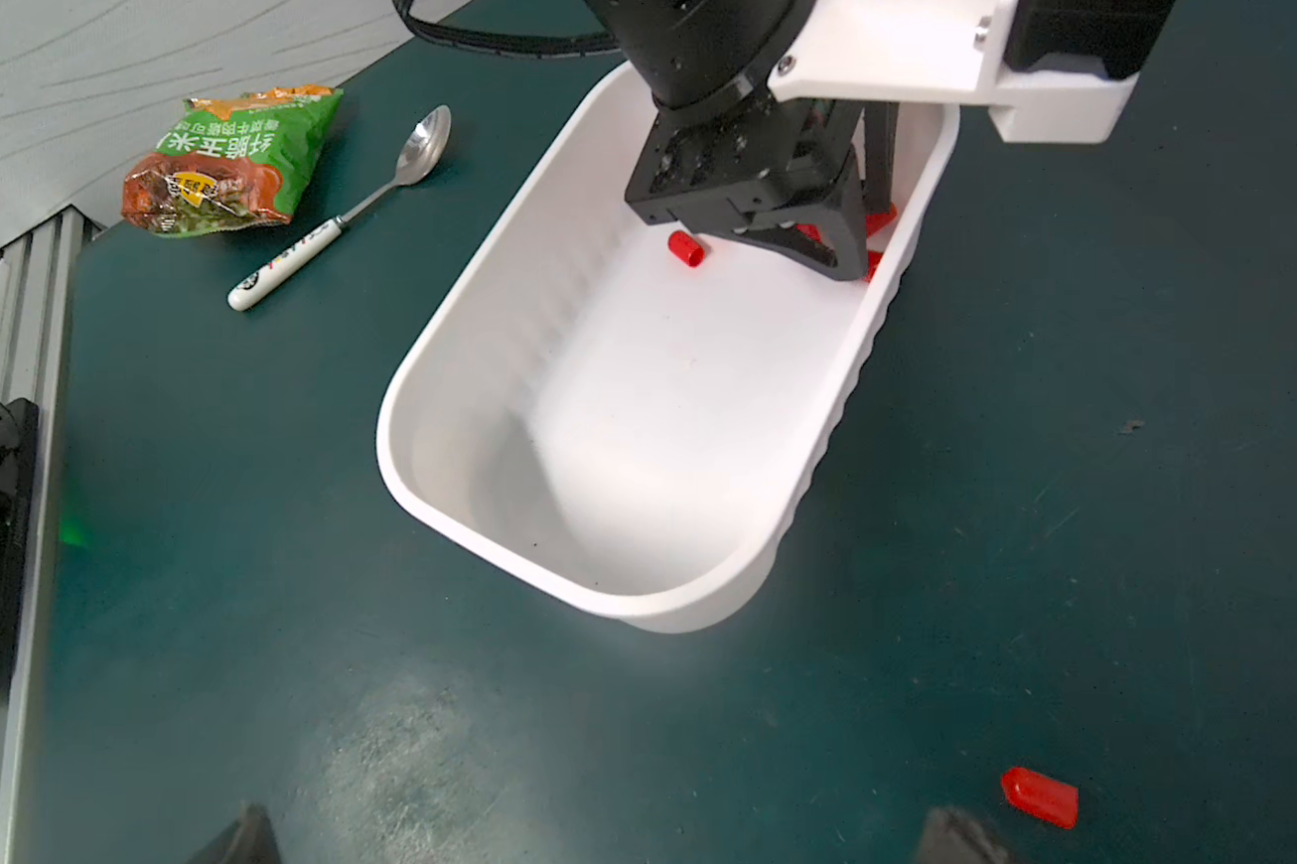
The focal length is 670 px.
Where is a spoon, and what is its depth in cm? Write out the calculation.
Pixel: (422, 152)
Edge pixels: (242, 310), (450, 124)
Size in pixels = √((450 - 242)² + (310 - 124)²) = 279 px
Real size ≈ 18.0 cm
Distance = focal length · real size / size in pixels = 670 · 18.0 / 279 = 43.2 cm
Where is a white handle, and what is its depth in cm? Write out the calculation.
Pixel: (276, 272)
Edge pixels: (230, 306), (339, 224)
Size in pixels = √((339 - 230)² + (306 - 224)²) = 136 px
Real size ≈ 8.7 cm
Distance = focal length · real size / size in pixels = 670 · 8.7 / 136 = 42.9 cm
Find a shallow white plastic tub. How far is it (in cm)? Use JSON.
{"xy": [614, 408], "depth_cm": 32.1}
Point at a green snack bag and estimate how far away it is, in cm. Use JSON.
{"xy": [229, 168], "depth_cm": 45.2}
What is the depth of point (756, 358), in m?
0.31
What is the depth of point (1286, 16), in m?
0.32
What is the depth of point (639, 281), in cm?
35.4
